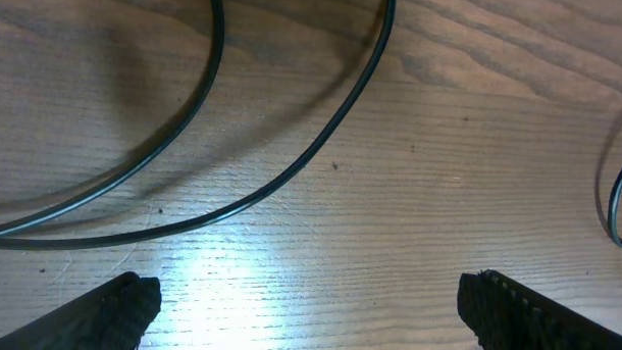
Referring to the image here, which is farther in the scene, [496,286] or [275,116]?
[275,116]

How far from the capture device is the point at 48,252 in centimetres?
14.5

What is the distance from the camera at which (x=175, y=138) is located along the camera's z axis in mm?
150

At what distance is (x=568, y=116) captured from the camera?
0.220m

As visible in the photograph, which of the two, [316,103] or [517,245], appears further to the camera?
[517,245]

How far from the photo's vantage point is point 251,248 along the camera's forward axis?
0.570ft

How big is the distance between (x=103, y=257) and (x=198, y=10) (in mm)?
119

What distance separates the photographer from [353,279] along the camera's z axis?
7.79 inches

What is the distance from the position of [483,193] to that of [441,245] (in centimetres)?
4.3

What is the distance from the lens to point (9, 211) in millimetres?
137

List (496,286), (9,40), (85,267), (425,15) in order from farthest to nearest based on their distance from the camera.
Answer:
1. (425,15)
2. (85,267)
3. (9,40)
4. (496,286)

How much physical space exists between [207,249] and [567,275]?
276mm

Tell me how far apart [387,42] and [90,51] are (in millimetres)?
135

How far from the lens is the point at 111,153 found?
143 millimetres

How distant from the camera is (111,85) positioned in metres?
0.137

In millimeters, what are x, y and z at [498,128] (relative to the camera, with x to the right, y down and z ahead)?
(115, -29, 204)

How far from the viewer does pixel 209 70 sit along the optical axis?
0.147 m

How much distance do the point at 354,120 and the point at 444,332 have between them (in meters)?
0.168

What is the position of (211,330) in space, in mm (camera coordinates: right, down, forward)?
(-54, 84, 178)

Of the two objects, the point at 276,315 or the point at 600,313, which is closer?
the point at 276,315

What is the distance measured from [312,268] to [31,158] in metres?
0.141

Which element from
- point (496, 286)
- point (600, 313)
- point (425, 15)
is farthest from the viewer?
point (600, 313)

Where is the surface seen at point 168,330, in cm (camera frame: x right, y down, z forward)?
(-7.4, 8.1, 17.1)
